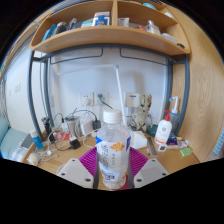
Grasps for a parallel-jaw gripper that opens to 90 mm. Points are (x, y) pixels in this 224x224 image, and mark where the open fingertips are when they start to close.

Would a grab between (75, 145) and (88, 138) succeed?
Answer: No

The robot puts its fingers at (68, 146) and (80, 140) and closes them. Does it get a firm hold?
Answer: Yes

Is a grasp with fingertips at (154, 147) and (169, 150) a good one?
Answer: Yes

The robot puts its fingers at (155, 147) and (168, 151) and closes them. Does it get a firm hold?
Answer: Yes

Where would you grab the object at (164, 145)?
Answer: [[155, 147], [168, 150]]

